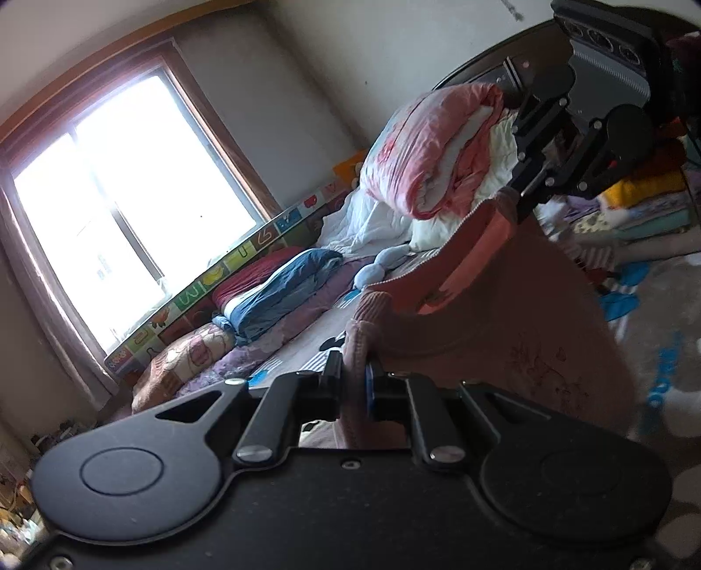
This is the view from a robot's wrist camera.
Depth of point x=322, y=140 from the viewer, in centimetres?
189.3 cm.
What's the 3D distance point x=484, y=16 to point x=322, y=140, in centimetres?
123.9 cm.
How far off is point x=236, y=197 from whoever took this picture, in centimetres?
178.0 cm.
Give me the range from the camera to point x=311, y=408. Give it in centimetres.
10.0 cm.
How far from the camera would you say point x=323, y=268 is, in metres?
1.377 m.
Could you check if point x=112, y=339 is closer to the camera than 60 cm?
No.
